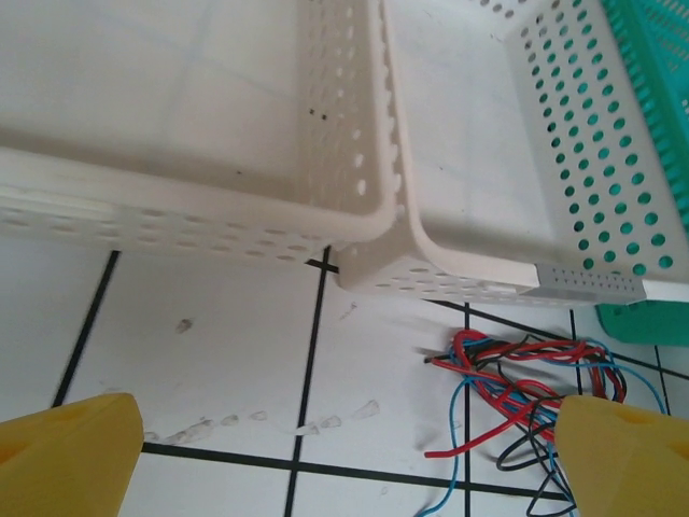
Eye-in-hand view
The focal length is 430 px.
1. I need the white basket at x=515, y=112 lined up with the gripper without moving the gripper. Should I move it left or right, as it appears in the image?
Left
2. Left or right: which way does the white basket at x=515, y=112 travel to reach the teal basket at x=642, y=45 in this shot?
Right
